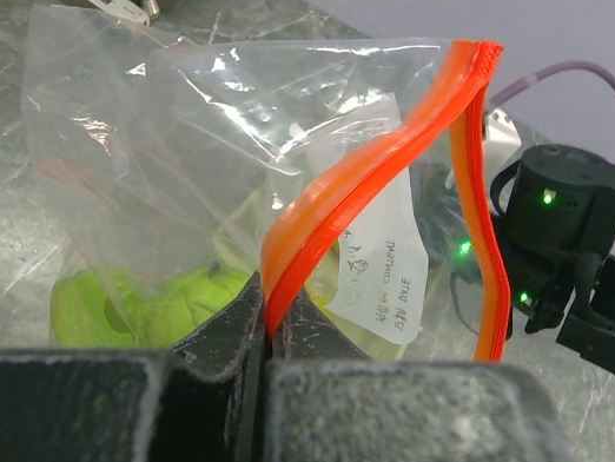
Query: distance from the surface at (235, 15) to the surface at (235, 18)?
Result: 5 millimetres
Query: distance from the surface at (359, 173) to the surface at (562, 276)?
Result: 283 millimetres
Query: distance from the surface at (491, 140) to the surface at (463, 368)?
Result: 371 millimetres
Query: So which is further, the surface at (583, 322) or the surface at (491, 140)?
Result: The surface at (491, 140)
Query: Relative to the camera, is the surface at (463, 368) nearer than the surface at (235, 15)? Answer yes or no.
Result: Yes
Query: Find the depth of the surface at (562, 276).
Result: 324 millimetres
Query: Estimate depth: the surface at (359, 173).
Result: 100 millimetres
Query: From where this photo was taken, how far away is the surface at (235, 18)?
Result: 624 millimetres
